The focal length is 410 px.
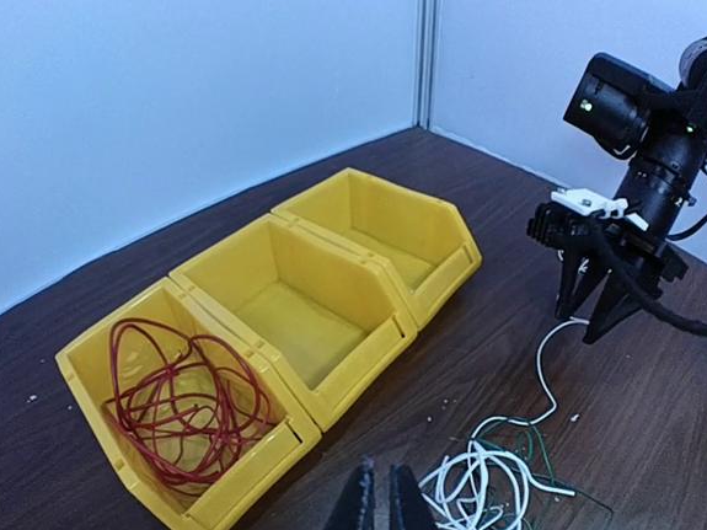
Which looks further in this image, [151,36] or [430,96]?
[430,96]

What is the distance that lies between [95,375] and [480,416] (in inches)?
12.34

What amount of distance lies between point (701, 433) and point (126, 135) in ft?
2.357

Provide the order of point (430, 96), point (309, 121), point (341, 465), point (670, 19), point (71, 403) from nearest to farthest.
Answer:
point (341, 465)
point (71, 403)
point (670, 19)
point (309, 121)
point (430, 96)

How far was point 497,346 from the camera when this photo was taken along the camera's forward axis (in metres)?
0.361

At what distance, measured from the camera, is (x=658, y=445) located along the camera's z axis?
259mm

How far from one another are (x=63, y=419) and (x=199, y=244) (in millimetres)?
269

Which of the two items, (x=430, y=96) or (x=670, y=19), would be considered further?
(x=430, y=96)

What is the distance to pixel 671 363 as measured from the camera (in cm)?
32.2

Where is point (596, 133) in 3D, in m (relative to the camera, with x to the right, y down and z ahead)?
(0.192, -0.106, 0.278)

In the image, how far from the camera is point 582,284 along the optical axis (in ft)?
1.061

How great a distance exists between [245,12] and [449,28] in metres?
0.385

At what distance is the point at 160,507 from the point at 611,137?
0.405m

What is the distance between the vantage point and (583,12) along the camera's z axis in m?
0.472

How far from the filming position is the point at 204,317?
293 mm

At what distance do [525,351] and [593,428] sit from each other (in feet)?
0.320

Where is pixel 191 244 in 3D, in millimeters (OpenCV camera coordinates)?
(-206, -27, 499)

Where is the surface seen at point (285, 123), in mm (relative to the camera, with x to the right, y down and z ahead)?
(-109, -223, 625)

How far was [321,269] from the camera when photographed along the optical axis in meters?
0.373

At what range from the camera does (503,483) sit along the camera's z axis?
0.259 metres

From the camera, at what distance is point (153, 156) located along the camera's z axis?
50.6 centimetres

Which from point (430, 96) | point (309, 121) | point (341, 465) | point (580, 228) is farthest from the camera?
point (430, 96)

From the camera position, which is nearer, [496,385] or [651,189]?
[651,189]
